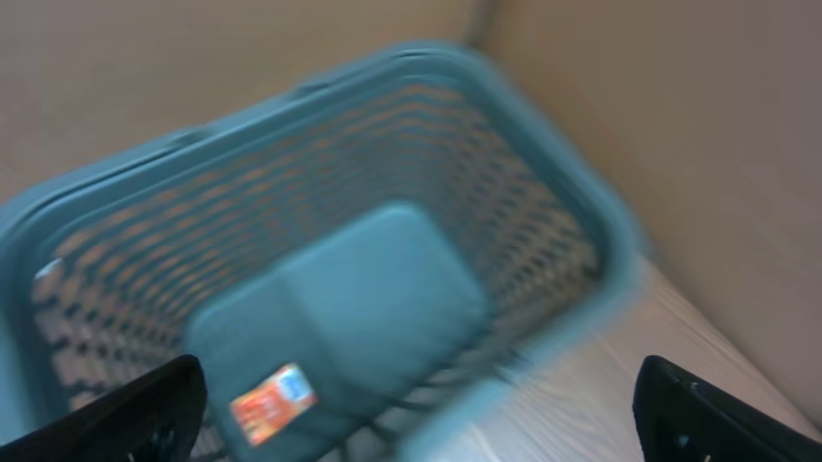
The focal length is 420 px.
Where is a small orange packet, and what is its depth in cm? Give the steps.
Pixel: (270, 406)
Edge pixels: (260, 385), (287, 424)
Size in the image = √((287 - 260)² + (424 - 385)²) = 47 px
True size ≈ 5.5 cm
Depth = focal length × true size / size in the image = 420 × 5.5 / 47 = 49.1 cm
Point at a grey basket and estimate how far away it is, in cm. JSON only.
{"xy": [373, 232], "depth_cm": 59.3}
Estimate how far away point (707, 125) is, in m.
0.493
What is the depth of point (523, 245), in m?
0.456
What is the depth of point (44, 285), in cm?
30.3
